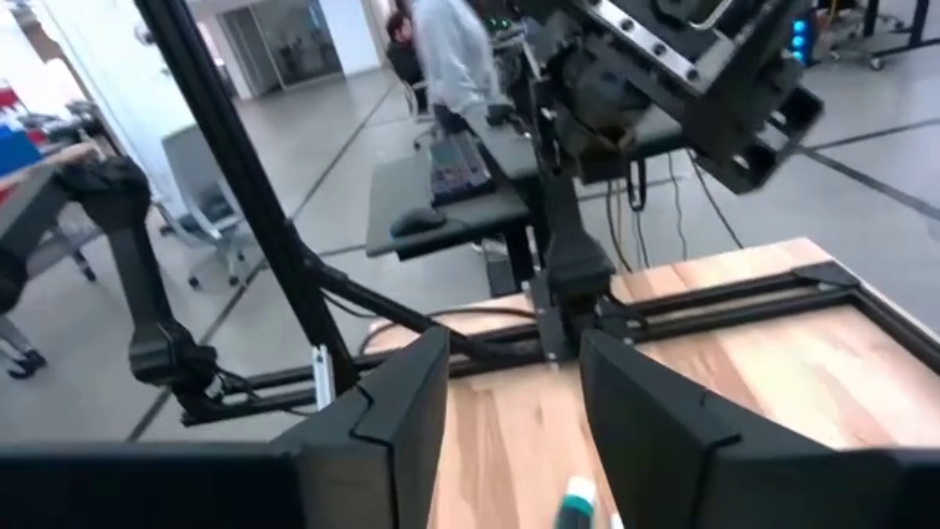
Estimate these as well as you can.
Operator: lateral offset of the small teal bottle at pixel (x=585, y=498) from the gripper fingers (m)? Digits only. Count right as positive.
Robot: +0.106
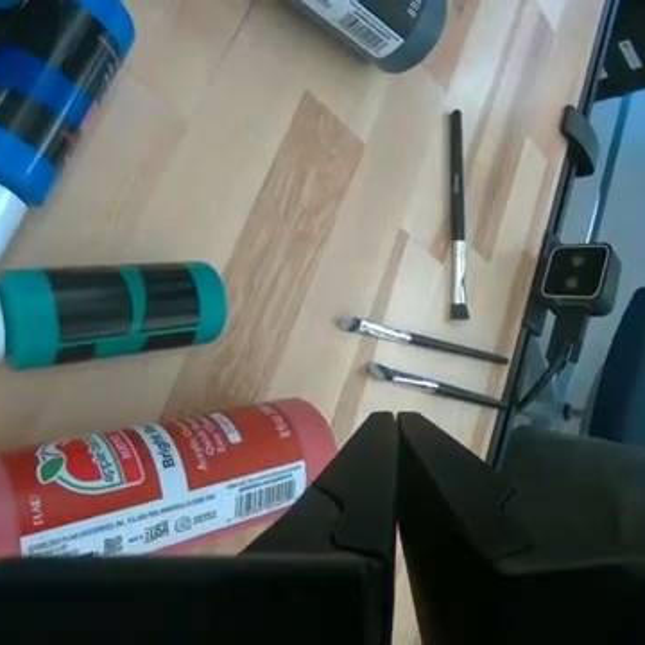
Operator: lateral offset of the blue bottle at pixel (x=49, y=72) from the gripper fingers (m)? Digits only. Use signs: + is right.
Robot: -0.107
